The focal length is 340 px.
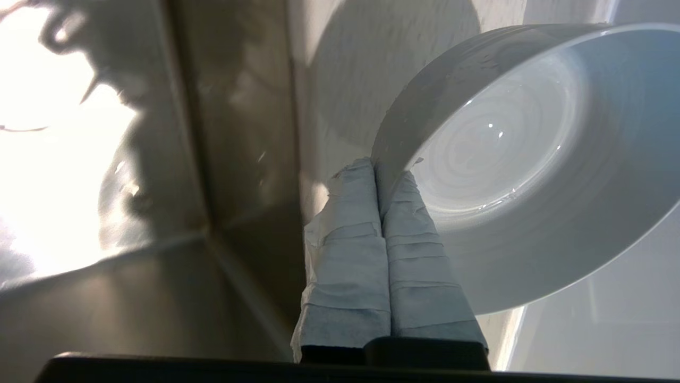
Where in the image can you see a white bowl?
(531, 160)

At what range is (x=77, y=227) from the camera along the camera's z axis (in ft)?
1.041

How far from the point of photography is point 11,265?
0.299 meters

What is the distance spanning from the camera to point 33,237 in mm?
304

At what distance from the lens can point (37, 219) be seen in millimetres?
308

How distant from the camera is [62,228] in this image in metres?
0.312

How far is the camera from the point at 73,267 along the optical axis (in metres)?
0.336
